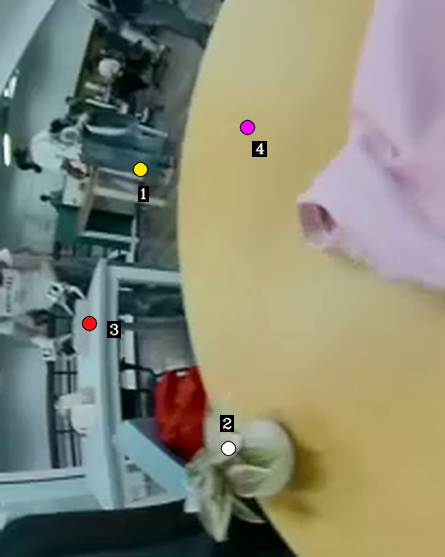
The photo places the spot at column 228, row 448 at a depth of 21.5 centimetres.
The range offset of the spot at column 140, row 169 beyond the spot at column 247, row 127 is 273.3 centimetres.
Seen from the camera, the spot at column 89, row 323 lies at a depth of 149.7 centimetres.
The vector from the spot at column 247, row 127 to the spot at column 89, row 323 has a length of 136.7 centimetres.
